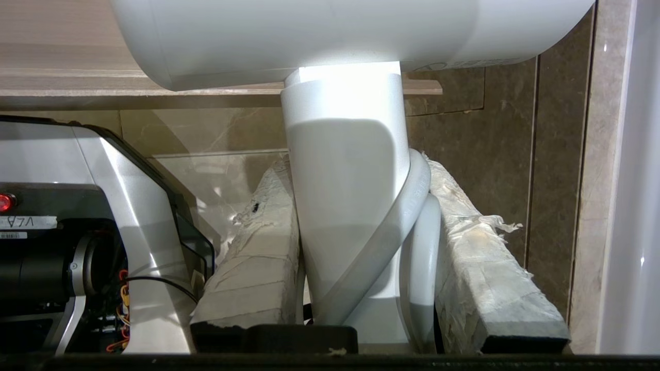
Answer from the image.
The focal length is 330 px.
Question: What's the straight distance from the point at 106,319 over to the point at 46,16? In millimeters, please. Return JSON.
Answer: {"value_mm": 476}

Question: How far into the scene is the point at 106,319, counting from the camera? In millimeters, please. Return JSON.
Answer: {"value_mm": 575}

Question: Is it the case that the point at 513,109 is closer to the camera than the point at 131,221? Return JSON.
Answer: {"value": true}

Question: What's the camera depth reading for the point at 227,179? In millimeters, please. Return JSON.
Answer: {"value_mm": 760}

